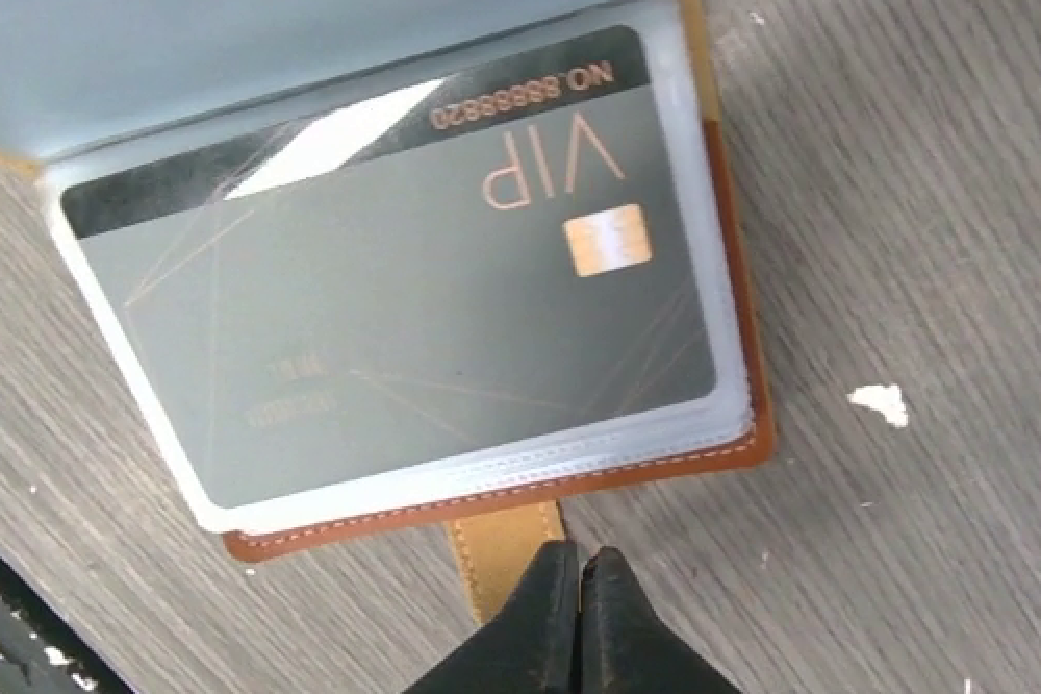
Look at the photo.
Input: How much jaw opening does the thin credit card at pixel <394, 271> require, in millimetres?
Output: 57
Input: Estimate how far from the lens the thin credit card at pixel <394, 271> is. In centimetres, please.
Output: 14.4
